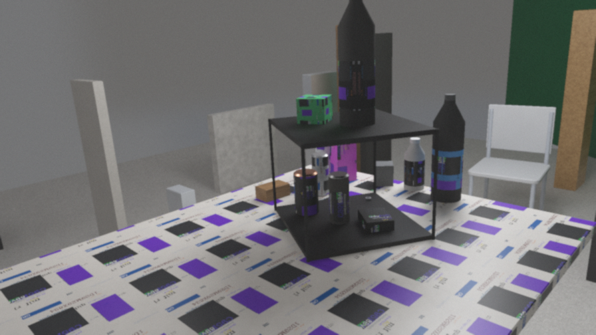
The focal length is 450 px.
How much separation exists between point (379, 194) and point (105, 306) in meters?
0.85

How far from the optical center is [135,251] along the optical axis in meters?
1.11

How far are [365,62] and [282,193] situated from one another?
54.5 centimetres

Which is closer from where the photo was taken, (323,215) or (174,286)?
(174,286)

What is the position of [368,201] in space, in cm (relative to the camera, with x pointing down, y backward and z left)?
(9.9, -132.9, -20.7)

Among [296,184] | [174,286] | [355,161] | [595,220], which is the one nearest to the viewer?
[174,286]

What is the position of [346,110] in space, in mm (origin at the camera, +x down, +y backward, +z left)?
(-138, -1082, -117)

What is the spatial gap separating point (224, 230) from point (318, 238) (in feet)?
0.88

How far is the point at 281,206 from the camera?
1.33 meters

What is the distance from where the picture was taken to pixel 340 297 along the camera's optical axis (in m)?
0.88

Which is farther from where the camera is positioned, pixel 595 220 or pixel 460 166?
pixel 595 220

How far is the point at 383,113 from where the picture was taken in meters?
1.25

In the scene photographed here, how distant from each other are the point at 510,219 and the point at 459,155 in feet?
0.71

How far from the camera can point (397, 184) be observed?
150.0 cm

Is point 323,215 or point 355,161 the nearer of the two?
point 323,215

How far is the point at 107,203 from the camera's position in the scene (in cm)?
230.7

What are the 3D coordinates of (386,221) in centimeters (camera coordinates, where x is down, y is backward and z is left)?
(13.4, -111.8, -22.0)

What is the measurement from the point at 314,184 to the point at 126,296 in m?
0.54

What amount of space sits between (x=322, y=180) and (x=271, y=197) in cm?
16.7

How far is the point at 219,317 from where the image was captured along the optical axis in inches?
32.76

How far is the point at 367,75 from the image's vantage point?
1.05 m

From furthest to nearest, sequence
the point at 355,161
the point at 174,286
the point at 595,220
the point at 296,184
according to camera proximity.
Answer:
the point at 595,220 > the point at 355,161 > the point at 296,184 > the point at 174,286

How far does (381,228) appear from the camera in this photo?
1121 mm
